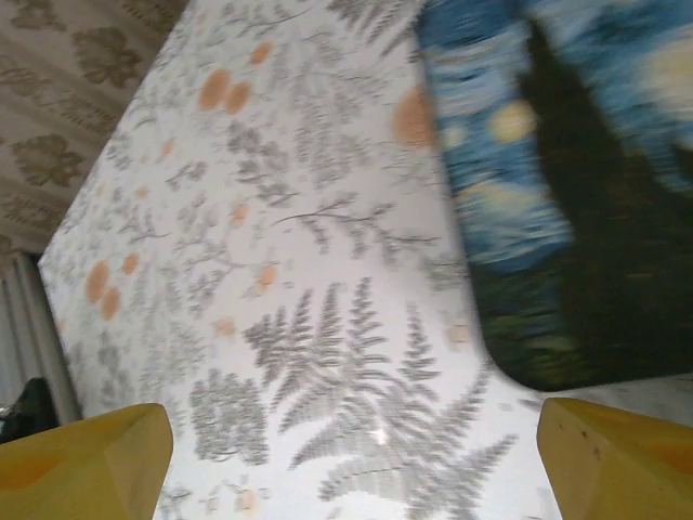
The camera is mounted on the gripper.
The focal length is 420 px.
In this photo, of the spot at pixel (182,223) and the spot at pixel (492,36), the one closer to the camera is the spot at pixel (492,36).
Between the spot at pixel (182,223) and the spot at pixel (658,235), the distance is 310 millimeters.
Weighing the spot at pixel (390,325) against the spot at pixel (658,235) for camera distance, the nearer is the spot at pixel (658,235).
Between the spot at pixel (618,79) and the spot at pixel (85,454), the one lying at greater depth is the spot at pixel (618,79).
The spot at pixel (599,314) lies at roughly 88 millimeters from the camera.
